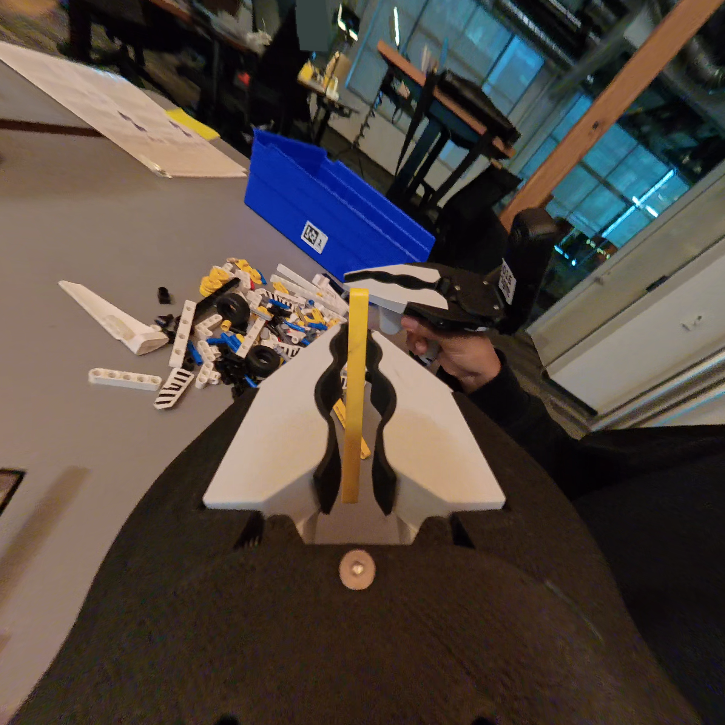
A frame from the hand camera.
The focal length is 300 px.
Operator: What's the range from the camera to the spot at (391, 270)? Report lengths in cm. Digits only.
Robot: 30.8
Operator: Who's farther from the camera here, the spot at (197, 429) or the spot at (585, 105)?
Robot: spot at (585, 105)
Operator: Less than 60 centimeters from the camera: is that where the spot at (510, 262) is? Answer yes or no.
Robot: Yes.
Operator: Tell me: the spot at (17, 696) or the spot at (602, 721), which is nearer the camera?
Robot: spot at (602, 721)
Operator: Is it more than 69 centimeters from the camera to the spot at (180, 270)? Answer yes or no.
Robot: No.
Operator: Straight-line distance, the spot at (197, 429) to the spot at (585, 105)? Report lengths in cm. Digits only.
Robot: 663.9
